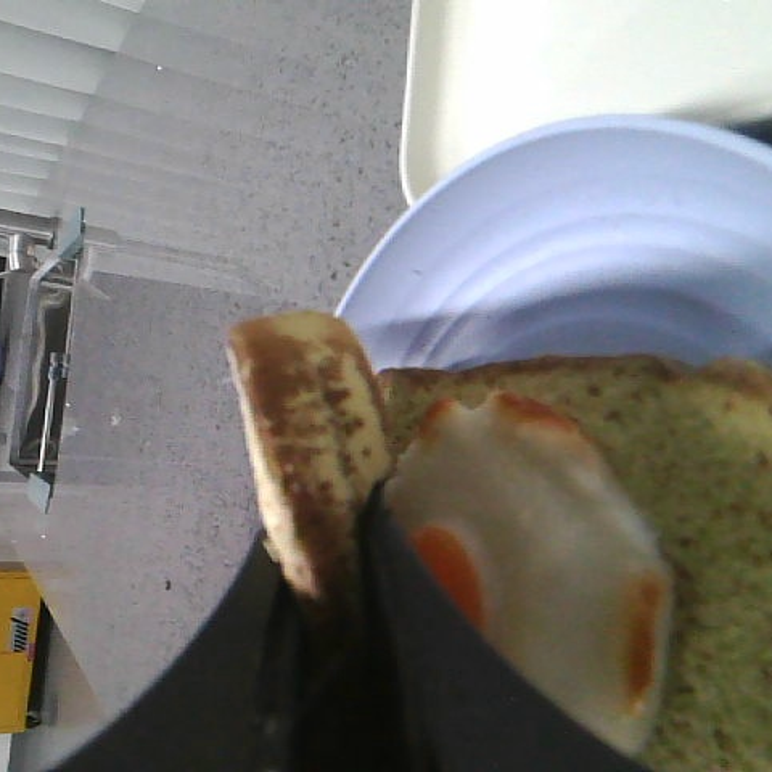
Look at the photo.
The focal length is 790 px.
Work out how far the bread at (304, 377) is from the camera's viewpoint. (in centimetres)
10.3 centimetres
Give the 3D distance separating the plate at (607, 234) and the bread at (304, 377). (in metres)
0.101 metres
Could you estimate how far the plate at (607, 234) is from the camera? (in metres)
0.174 metres
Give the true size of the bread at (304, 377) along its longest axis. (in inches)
1.6 inches
